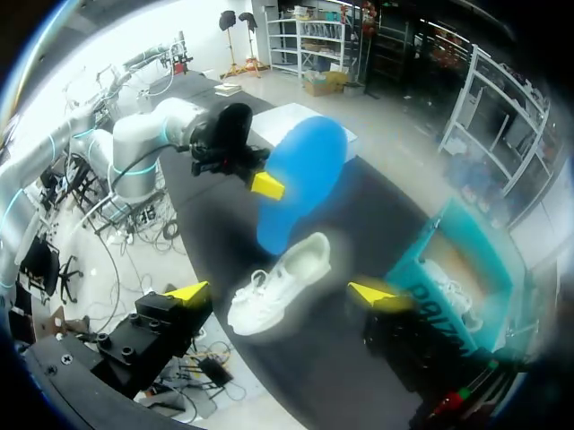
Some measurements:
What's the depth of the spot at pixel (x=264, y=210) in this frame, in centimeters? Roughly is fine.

about 28 centimetres

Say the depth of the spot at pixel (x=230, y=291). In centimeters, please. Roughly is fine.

about 44 centimetres

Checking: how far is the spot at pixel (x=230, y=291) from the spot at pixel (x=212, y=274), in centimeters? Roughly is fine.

about 7 centimetres

